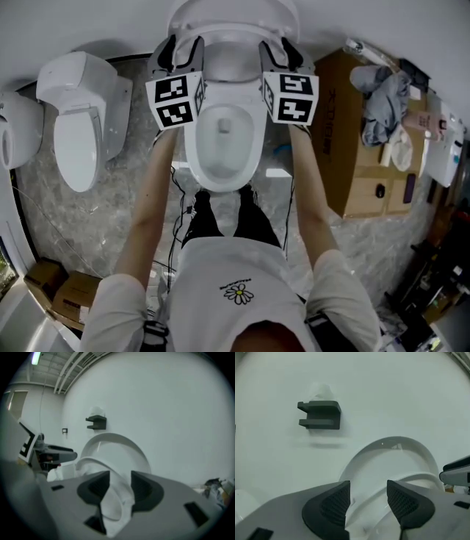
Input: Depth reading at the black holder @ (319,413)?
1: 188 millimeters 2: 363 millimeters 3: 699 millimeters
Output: 2
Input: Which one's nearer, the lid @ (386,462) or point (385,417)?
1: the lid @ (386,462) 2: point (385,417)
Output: 1
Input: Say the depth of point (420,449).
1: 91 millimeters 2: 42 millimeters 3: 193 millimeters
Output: 3
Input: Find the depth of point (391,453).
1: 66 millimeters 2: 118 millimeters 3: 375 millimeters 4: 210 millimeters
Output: 4
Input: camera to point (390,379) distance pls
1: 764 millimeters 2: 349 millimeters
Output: 2
